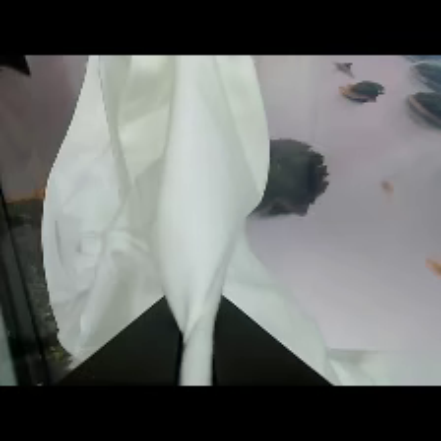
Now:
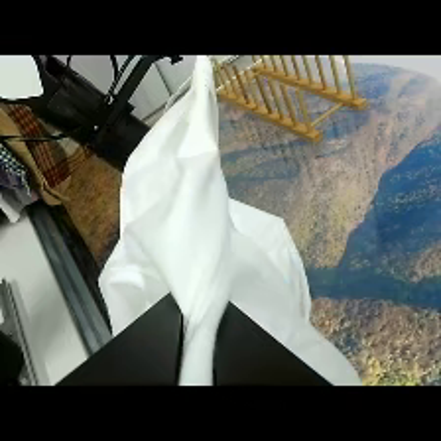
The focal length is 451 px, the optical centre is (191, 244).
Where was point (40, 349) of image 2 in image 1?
out of view
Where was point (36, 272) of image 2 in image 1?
out of view
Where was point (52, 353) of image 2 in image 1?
out of view
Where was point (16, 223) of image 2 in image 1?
out of view
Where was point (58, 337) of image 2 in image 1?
out of view
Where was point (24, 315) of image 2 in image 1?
out of view
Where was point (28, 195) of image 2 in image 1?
out of view
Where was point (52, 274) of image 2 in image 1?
out of view
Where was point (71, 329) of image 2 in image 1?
out of view
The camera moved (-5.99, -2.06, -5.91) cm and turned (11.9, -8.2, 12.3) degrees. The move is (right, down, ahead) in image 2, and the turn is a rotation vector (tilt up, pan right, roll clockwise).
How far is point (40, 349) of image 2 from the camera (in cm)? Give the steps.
Match in image 1: out of view, so can't triangulate
Depth ≈ 70.4 cm
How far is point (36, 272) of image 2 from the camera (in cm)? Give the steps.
Match in image 1: out of view, so can't triangulate
Depth ≈ 86.0 cm
